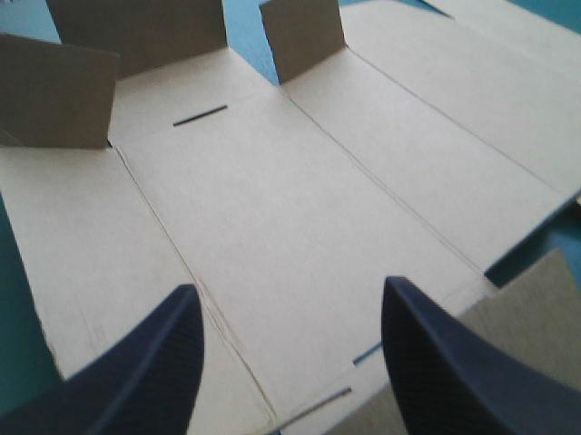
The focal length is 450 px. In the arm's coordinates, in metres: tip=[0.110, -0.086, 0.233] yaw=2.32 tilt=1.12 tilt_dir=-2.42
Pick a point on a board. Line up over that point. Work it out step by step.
Board: pixel (273, 199)
Going straight down, the gripper lands: below the image
Offset right in the image ≈ -0.004 m
Offset up in the image ≈ 0.198 m
Image right, in the arm's axes = (cos(yaw), sin(yaw)) = (cos(2.32), sin(2.32)) = (-0.681, 0.732)
Image up, in the arm's axes = (-sin(yaw), cos(yaw)) = (-0.732, -0.681)
Move = offset right × image right + offset up × image up = -0.004 × (-0.681, 0.732) + 0.198 × (-0.732, -0.681) = (-0.142, -0.138) m
New position = tip + move = (0.110, -0.086) + (-0.142, -0.138) = (-0.032, -0.224) m
Length of the move = √((-0.142)² + (-0.138)²) = 0.198 m
Lined up already (within 0.02 m)? 0.198 ≥ 0.02, so no
